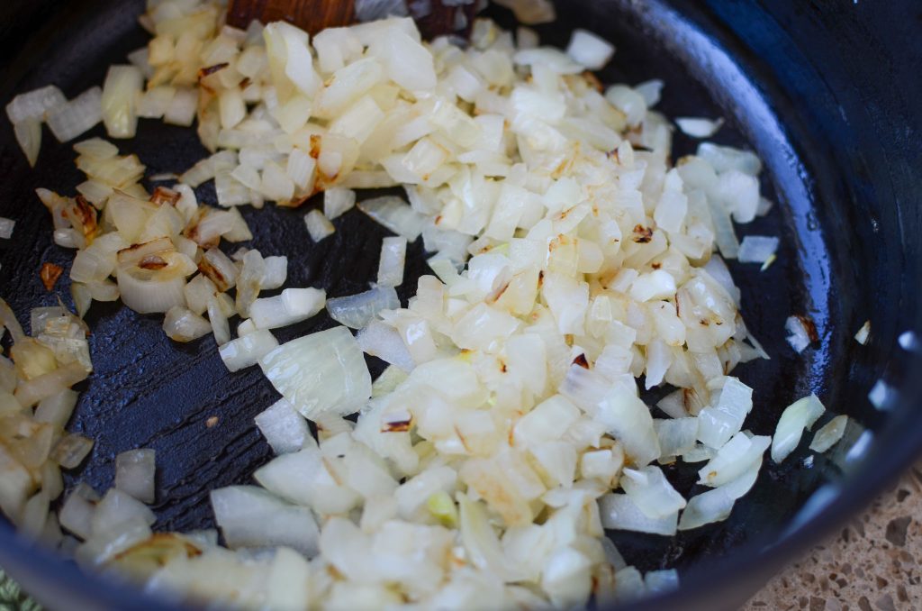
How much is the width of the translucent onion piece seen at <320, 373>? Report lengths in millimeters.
18mm.
